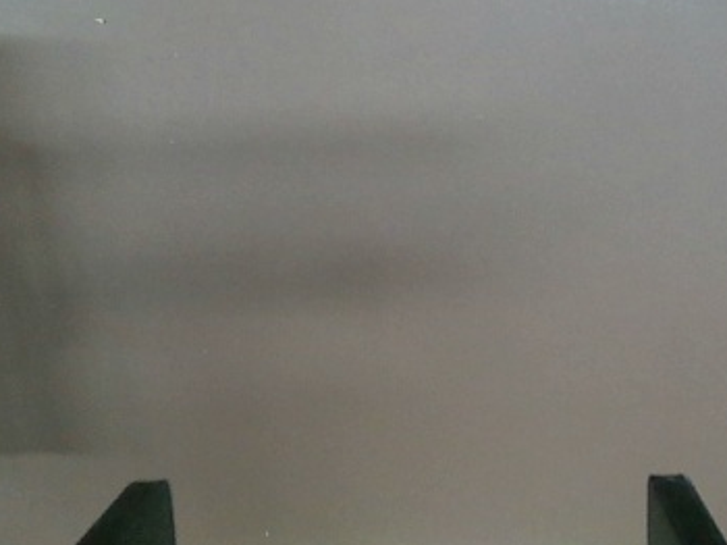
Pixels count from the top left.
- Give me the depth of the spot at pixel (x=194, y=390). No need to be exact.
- 0.71 m
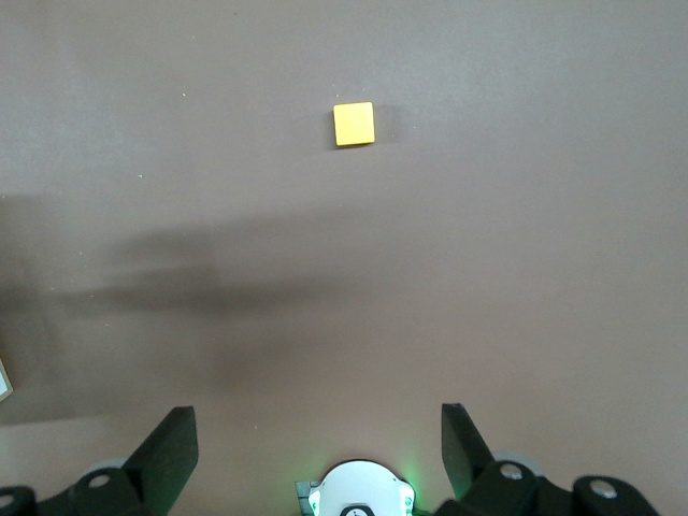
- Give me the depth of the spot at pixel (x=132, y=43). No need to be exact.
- 0.56 m
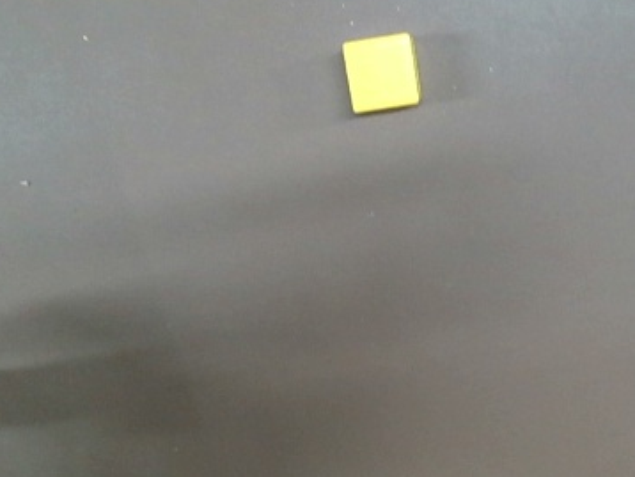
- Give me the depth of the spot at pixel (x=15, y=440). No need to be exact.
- 0.70 m
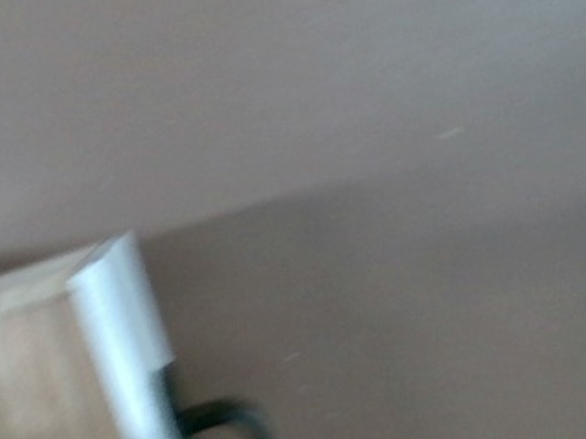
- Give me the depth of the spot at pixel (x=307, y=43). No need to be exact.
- 0.41 m
